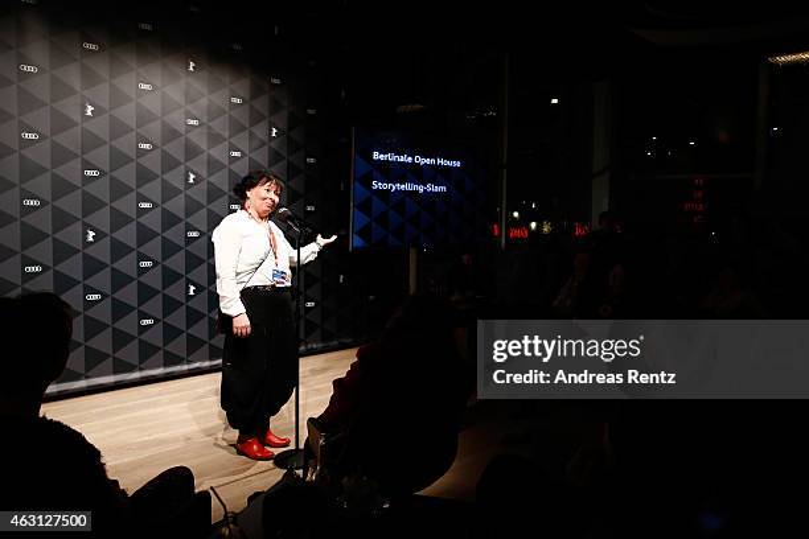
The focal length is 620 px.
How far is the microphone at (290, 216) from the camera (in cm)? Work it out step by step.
Edges: (276, 211), (304, 228)
Real size across the line of sight ≈ 17.3 cm
Apparent size = sqrt((304 - 276)^2 + (228 - 211)^2) = 33 px
Distance = focal length * real size / apparent size = 620 * 17.3 / 33 = 325.0 cm
